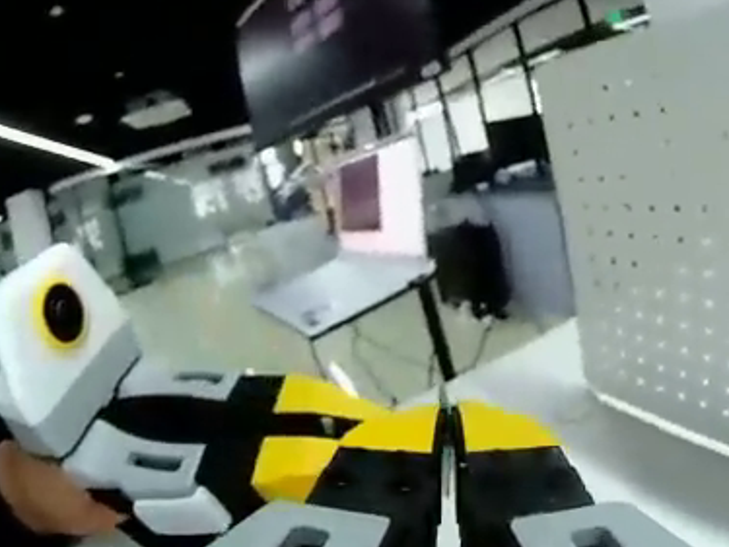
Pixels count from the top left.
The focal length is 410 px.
viewer distance to the surface at (722, 283): 21.8 cm
viewer distance to the surface at (278, 417): 13.7 cm
viewer distance to the surface at (350, 339): 305.9 cm
viewer distance to the surface at (634, 6): 234.2 cm
viewer distance to the surface at (259, 442): 12.6 cm
viewer distance to the surface at (325, 150): 457.8 cm
